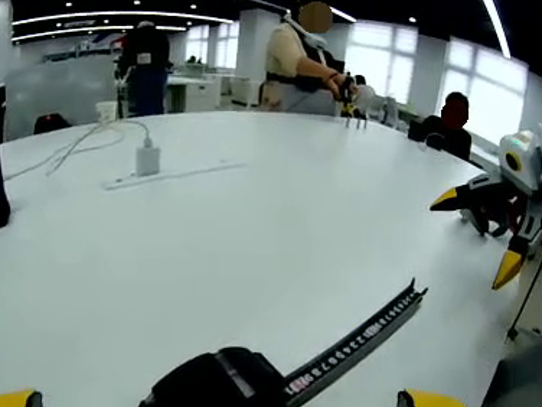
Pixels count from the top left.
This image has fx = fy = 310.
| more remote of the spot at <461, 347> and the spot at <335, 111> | the spot at <335, 111> |
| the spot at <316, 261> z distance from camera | 38.5cm |
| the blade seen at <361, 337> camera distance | 26.3cm |
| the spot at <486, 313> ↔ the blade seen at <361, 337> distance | 24.3cm |
